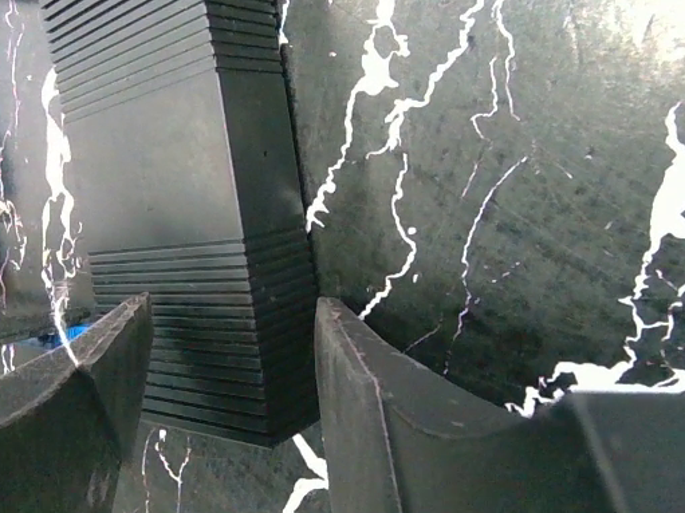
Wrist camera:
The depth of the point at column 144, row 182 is 0.148 m.
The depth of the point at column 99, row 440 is 0.095 m.
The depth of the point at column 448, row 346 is 0.139 m.
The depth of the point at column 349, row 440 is 0.096 m.
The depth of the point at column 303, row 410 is 0.151 m.
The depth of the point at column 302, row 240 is 0.150 m.
